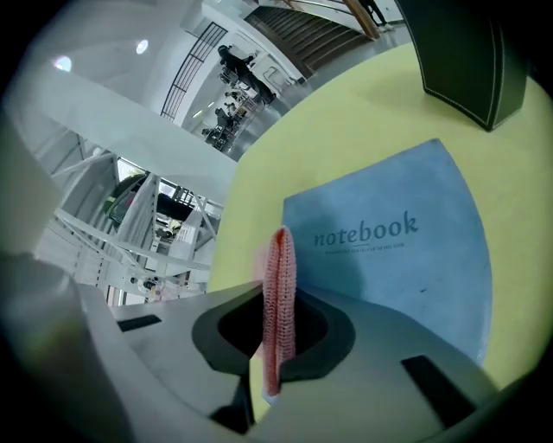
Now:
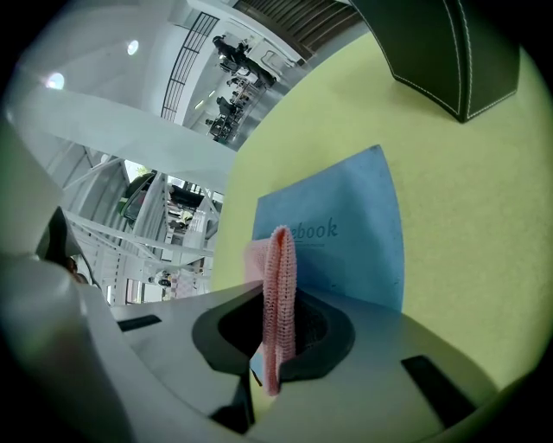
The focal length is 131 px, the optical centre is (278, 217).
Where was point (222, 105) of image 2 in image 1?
[220, 117]
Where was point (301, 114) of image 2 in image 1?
[324, 119]
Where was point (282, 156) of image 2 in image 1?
[305, 157]
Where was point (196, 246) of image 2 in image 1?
[183, 257]
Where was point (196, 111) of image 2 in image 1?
[194, 120]
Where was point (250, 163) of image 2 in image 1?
[260, 167]
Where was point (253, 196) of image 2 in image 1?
[268, 200]
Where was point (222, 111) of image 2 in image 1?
[220, 122]
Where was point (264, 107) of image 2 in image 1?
[261, 123]
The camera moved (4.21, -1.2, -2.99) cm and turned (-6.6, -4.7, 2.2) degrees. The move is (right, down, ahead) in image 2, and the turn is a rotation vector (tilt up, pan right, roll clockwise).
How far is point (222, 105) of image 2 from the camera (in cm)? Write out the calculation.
Same point in image 1: (220, 117)
Lens distortion: too large to triangulate
Estimated depth ~ 329.0 cm
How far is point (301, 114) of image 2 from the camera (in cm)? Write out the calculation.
Same point in image 1: (324, 119)
Lens distortion: too large to triangulate
Estimated depth ~ 17.6 cm
